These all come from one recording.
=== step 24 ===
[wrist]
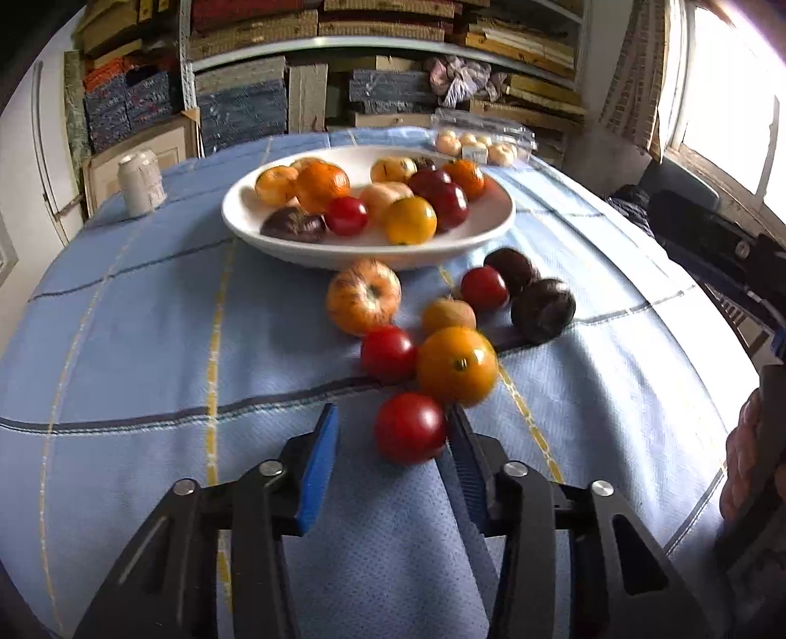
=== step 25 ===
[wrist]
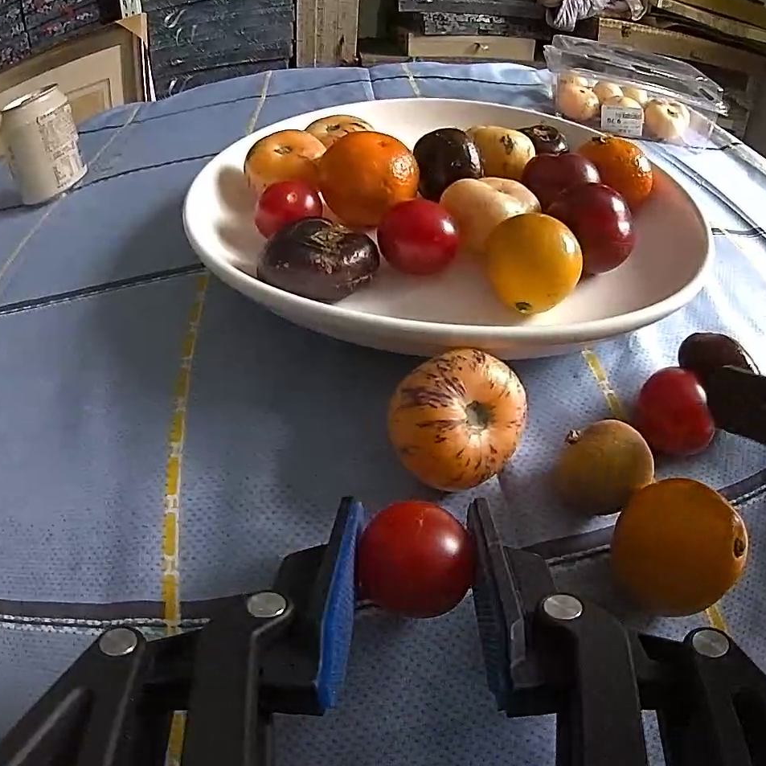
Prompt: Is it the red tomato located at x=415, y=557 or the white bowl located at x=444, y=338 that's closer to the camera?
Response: the red tomato

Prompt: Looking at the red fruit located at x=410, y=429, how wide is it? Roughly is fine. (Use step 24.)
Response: 0.03m

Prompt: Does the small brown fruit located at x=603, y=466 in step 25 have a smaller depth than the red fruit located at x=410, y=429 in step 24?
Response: no

